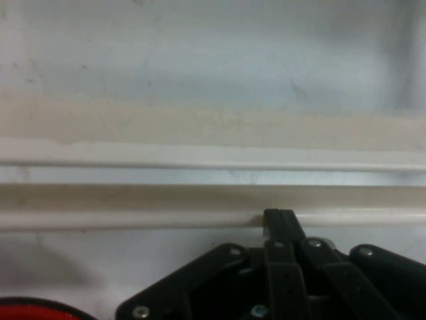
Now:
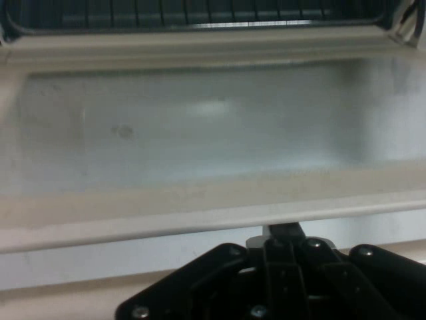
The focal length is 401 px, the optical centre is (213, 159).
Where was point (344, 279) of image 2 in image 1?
on the gripper
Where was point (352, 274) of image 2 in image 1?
on the gripper
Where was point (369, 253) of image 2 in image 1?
on the gripper
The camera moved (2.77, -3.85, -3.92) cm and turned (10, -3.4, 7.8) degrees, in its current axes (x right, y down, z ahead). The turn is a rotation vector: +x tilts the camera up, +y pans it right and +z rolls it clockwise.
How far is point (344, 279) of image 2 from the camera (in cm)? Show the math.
In image 1: it moves with the camera, so can't triangulate
Depth ≈ 10.8 cm
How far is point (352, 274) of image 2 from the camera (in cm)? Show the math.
In image 1: it moves with the camera, so can't triangulate
Depth ≈ 11.0 cm
